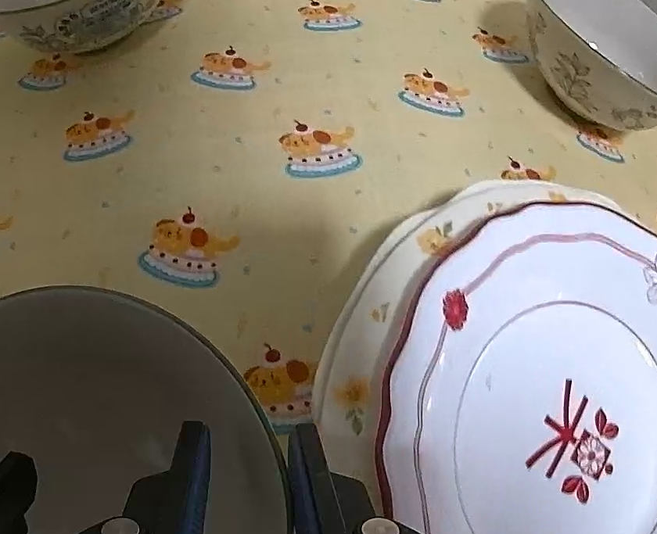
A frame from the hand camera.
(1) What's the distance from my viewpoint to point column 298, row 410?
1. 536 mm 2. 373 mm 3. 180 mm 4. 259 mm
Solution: 3.
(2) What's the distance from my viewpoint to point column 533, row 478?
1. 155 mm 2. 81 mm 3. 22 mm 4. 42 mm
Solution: 1.
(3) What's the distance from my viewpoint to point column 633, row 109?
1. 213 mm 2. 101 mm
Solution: 1.
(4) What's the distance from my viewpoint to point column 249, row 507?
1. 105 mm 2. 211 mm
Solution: 1.
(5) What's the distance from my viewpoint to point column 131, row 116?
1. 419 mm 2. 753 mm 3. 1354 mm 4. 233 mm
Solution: 4.
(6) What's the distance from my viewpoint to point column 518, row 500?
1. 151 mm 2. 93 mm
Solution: 1.
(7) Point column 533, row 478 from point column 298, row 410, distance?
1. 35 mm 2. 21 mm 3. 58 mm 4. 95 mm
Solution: 4.
